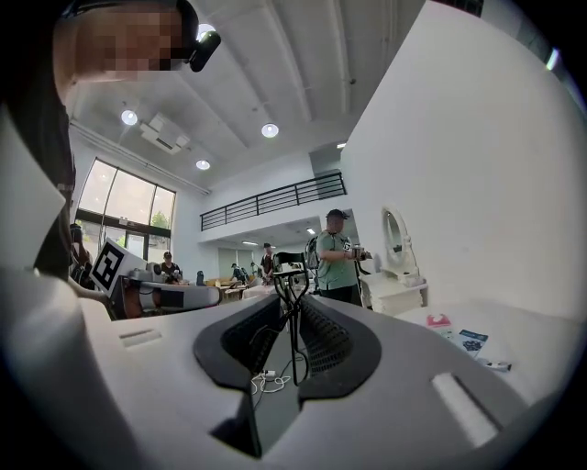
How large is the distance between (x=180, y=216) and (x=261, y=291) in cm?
500.1

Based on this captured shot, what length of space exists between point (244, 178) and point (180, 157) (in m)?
2.97

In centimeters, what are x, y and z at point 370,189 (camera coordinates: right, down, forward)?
(119.2, -64.5, 196.1)

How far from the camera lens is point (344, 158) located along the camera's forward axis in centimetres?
309.2

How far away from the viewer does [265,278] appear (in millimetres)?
2969

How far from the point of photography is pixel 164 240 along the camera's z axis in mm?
4237

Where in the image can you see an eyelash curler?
[293, 320]

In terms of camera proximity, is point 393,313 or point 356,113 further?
point 356,113

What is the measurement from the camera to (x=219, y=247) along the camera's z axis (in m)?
6.53

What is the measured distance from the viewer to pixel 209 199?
5.80m

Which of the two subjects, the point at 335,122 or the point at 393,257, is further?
the point at 335,122

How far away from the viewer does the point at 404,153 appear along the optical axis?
2.843 feet

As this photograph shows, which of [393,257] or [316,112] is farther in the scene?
[316,112]

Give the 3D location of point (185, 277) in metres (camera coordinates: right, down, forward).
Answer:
(-4.305, 1.869, 4.568)

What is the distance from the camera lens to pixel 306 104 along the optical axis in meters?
3.63

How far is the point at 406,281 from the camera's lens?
0.95 m

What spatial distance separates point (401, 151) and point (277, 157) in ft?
15.74

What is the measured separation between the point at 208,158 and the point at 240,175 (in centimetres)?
166.8
